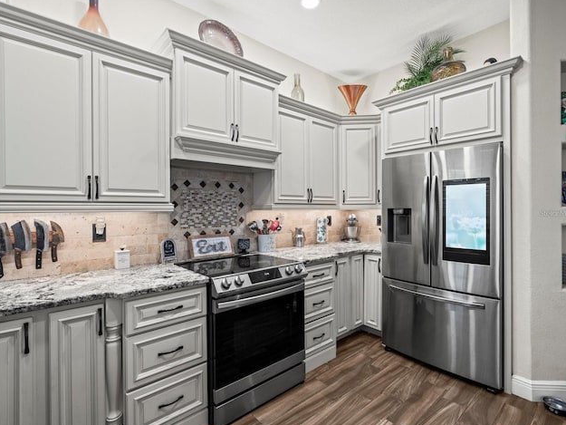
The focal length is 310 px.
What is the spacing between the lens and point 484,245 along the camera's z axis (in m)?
2.30

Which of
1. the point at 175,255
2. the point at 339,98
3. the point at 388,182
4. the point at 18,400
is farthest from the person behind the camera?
the point at 339,98

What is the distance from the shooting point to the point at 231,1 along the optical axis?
8.49 ft

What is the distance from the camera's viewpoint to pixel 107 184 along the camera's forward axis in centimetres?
190

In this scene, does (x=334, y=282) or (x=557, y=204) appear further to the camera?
(x=334, y=282)

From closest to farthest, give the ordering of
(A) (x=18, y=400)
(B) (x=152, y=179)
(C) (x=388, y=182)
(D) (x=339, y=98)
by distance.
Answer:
1. (A) (x=18, y=400)
2. (B) (x=152, y=179)
3. (C) (x=388, y=182)
4. (D) (x=339, y=98)

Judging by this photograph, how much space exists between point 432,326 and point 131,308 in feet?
7.66

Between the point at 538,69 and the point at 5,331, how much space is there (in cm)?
357

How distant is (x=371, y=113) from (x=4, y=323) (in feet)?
13.2

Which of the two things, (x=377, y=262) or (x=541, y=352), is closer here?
(x=541, y=352)

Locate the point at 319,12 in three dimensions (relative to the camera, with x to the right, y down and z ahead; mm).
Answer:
(326, -1804, 2759)

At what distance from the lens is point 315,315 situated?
271 cm

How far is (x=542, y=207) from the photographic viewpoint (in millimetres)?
2201

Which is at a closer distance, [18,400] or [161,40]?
[18,400]

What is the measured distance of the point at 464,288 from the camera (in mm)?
2403

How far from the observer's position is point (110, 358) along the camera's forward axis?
64.7 inches

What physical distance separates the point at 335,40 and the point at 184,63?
5.87 feet

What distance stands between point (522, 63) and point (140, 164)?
281 cm

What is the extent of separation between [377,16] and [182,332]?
309cm

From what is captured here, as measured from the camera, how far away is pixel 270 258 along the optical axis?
8.81 feet

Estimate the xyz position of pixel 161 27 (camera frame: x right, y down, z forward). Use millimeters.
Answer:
(-1004, -1527, 2536)

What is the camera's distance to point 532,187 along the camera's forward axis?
7.24 ft

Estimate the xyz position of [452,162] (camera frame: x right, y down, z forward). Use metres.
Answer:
(1.36, -0.40, 2.46)
